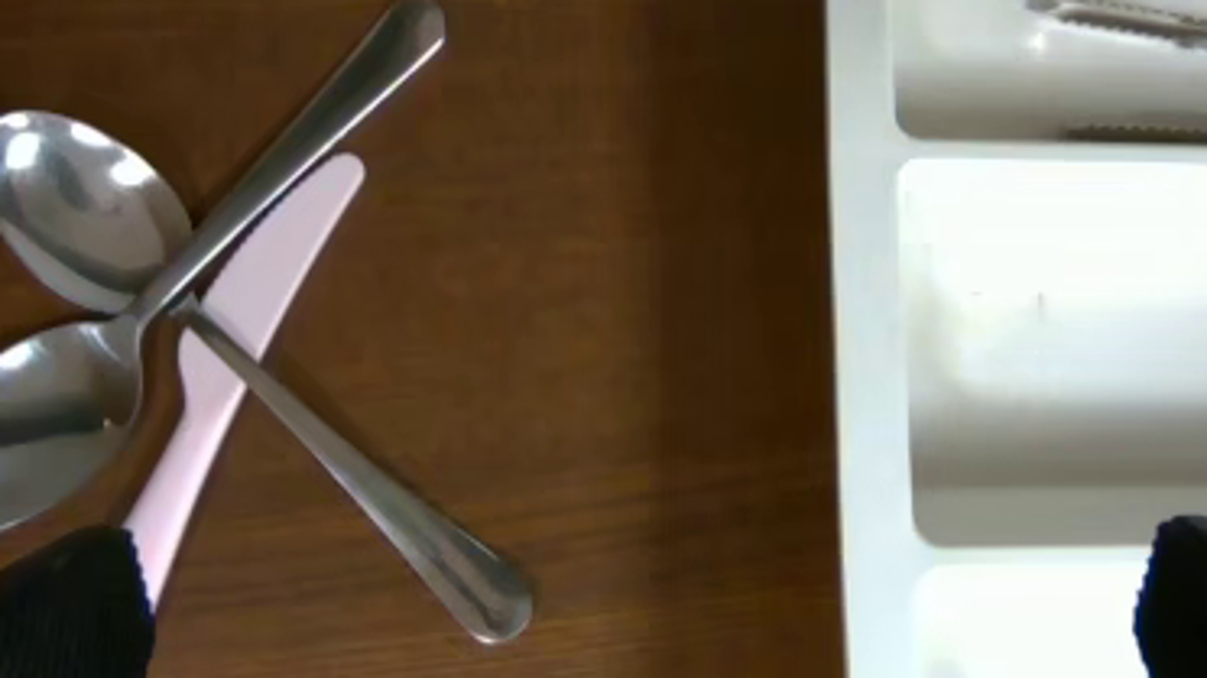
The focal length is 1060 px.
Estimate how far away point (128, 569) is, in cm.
9.4
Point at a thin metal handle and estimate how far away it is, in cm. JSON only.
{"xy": [478, 588], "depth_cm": 28.3}
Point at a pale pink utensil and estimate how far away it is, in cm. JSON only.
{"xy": [254, 287], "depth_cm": 29.1}
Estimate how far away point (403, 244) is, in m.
0.302
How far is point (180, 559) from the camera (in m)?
0.277
